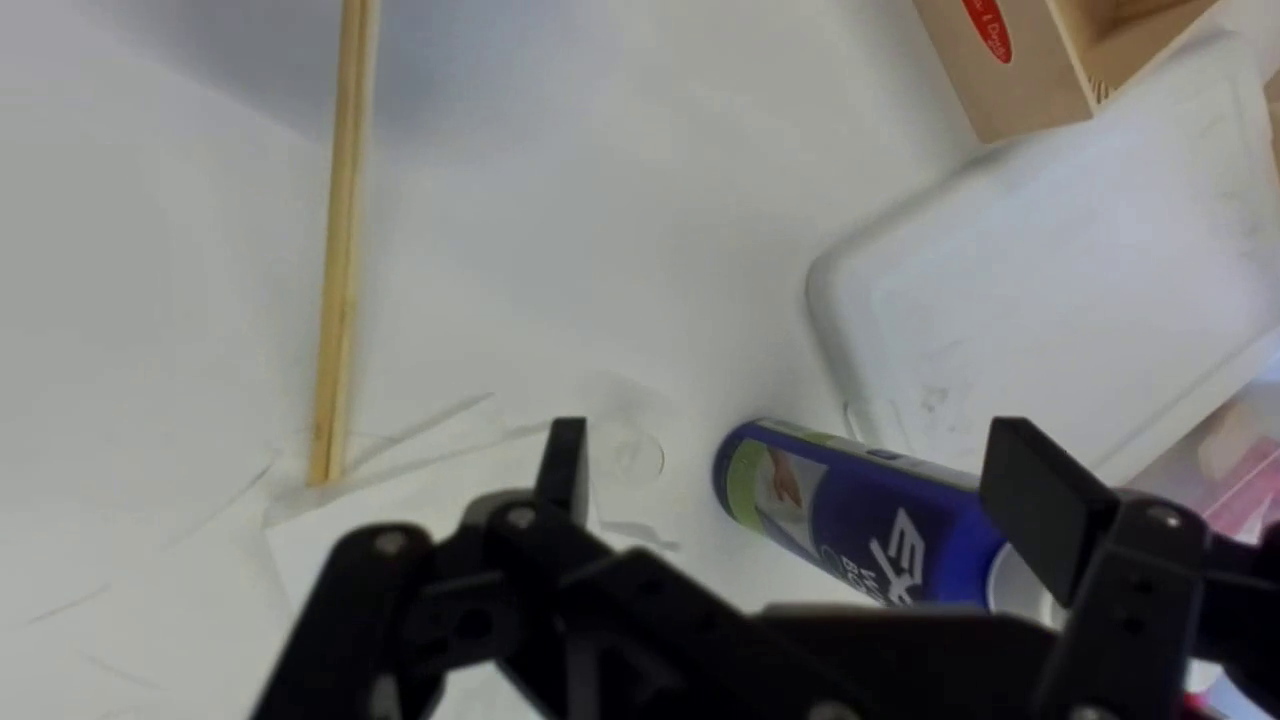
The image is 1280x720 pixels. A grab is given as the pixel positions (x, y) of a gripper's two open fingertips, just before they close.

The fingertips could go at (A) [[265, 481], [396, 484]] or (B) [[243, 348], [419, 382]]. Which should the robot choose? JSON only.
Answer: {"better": "B", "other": "slips"}

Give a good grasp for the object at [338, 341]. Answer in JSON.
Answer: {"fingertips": [[281, 354], [384, 361]]}

